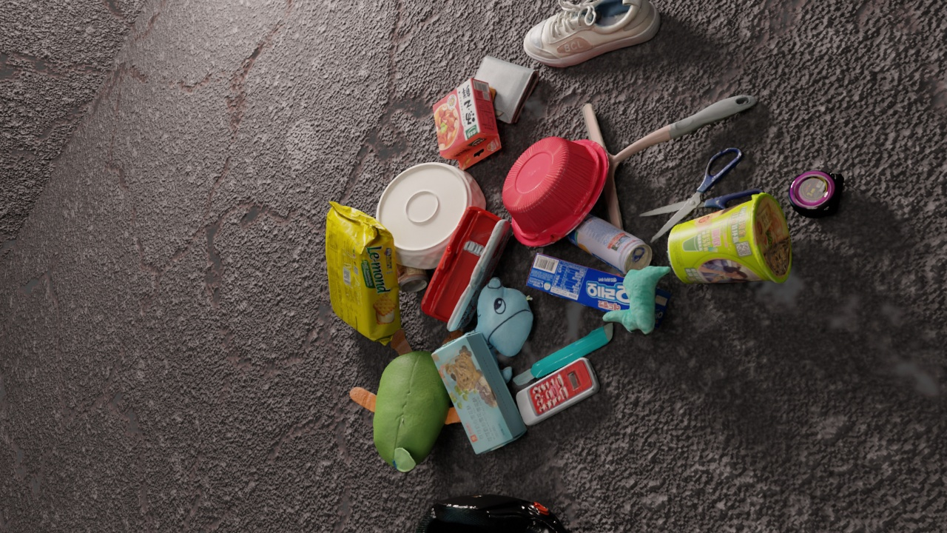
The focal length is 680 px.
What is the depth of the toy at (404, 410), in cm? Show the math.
Opposite edges: (439, 375), (374, 443)
True size ≈ 15.6 cm
Size in pixels = √((439 − 374)² + (443 − 375)²) = 94 px
Depth = focal length × true size / size in pixels = 680 × 15.6 / 94 = 112.9 cm
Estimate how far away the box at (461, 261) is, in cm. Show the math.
Opposite edges: (490, 213), (441, 321)
True size ≈ 19.4 cm
Size in pixels = √((490 − 441)² + (321 − 213)²) = 119 px
Depth = focal length × true size / size in pixels = 680 × 19.4 / 119 = 110.9 cm
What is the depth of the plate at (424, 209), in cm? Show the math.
Opposite edges: (472, 175), (399, 262)
True size ≈ 19.9 cm
Size in pixels = √((472 − 399)² + (262 − 175)²) = 114 px
Depth = focal length × true size / size in pixels = 680 × 19.9 / 114 = 118.7 cm
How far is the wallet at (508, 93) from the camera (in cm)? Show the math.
Opposite edges: (524, 66), (499, 120)
True size ≈ 10.5 cm
Size in pixels = √((524 − 499)² + (120 − 66)²) = 60 px
Depth = focal length × true size / size in pixels = 680 × 10.5 / 60 = 119.0 cm
